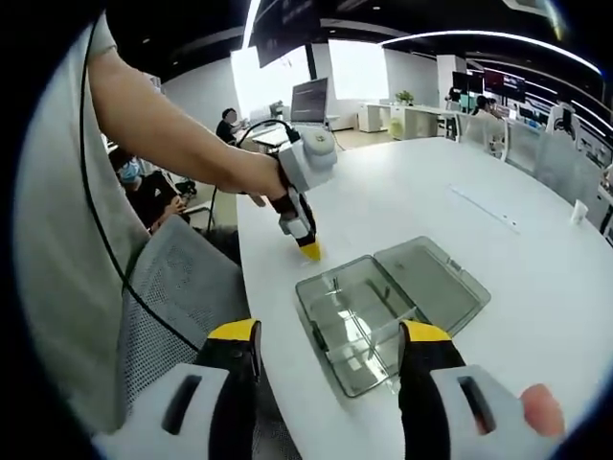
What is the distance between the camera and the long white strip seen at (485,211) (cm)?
39.7 cm
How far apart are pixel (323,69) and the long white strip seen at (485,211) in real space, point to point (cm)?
443.8 cm
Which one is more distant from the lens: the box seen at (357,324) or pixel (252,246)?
Pixel (252,246)
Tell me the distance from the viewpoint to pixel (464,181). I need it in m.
0.527 m
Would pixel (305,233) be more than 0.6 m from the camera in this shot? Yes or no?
No
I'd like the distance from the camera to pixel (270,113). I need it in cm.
226.3 cm
